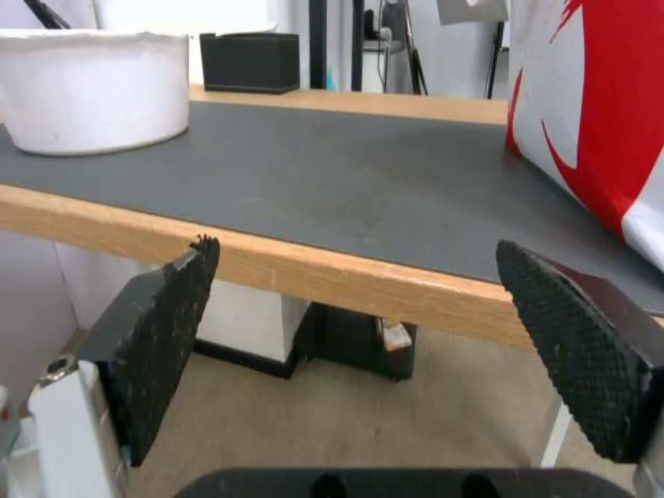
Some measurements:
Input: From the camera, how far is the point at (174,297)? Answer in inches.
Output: Around 3.9in.
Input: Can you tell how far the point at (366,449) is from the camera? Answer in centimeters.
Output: Around 106.4cm.
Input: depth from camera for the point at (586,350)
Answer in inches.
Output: Around 3.3in.
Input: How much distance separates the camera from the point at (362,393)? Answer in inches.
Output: Around 47.7in.
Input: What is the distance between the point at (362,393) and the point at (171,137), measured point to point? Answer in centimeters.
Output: Around 95.9cm.
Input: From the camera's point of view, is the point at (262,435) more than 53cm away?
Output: Yes.
